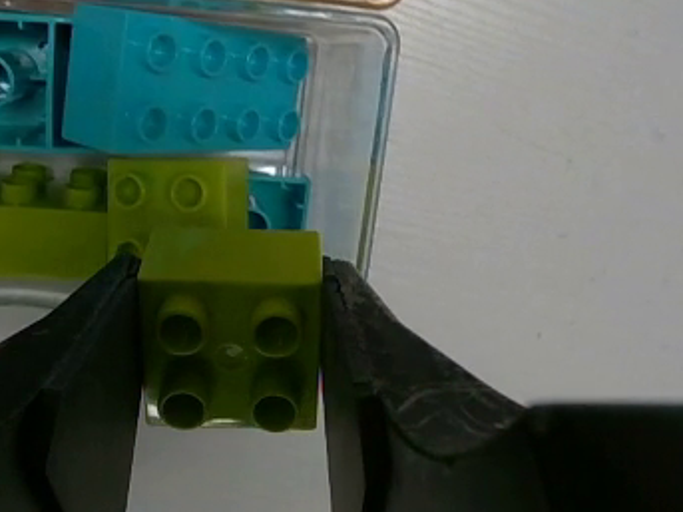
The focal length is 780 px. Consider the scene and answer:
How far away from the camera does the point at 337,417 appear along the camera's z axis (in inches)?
4.36

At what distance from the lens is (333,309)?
0.387ft

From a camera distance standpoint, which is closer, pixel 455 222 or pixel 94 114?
pixel 94 114

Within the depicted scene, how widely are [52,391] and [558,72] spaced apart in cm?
20.5

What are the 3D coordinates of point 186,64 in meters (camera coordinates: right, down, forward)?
(-0.036, -0.044, 0.175)

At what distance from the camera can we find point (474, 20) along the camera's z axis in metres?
0.24

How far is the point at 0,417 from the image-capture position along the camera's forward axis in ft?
0.24

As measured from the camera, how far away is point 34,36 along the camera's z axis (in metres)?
0.17

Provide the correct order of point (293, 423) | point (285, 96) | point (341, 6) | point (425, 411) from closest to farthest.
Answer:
point (425, 411) < point (293, 423) < point (341, 6) < point (285, 96)

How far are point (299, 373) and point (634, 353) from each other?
7.04 inches

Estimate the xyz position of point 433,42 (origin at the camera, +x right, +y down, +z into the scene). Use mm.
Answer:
(28, -64, 235)

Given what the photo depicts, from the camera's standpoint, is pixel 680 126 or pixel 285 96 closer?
pixel 285 96

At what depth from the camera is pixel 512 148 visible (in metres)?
0.25

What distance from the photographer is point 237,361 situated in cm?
13.7

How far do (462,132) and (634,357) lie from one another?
103 millimetres

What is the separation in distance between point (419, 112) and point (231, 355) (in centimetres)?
12.8

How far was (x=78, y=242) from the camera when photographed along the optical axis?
0.19 meters
